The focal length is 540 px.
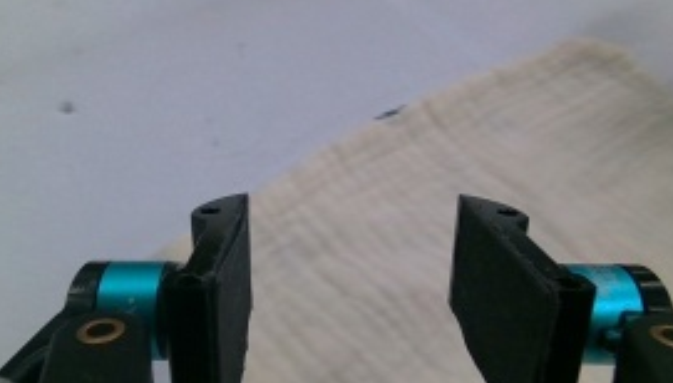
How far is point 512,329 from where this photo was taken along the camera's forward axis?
80mm

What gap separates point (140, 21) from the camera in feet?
0.801

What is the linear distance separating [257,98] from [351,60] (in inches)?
2.25

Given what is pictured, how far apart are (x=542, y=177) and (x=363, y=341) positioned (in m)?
0.124

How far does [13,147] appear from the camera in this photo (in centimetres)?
18.6

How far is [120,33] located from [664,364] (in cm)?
23.5

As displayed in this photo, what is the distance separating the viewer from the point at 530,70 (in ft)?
0.988

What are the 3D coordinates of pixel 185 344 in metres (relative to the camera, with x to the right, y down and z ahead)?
(-0.021, 0.021, 0.074)

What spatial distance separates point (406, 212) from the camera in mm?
216

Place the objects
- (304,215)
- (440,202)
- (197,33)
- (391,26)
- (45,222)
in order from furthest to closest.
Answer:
(391,26), (197,33), (440,202), (304,215), (45,222)

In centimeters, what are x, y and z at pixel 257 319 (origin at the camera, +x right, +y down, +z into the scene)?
(-2.6, 4.1, 17.1)

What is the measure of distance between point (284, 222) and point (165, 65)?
0.301 ft

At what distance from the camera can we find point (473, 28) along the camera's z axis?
0.312 meters

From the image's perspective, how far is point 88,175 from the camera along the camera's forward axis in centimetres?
18.7

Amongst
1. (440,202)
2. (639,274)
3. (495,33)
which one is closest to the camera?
(639,274)

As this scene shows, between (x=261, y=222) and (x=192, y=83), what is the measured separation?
0.247 feet

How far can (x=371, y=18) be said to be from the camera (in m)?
0.292

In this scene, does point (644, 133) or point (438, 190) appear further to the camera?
point (644, 133)

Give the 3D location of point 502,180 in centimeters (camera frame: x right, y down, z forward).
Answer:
(7.2, -0.5, 24.1)

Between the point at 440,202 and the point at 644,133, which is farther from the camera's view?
the point at 644,133

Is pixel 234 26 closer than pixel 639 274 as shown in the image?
No

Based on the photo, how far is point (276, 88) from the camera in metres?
0.240

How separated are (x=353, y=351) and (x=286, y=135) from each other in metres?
0.094
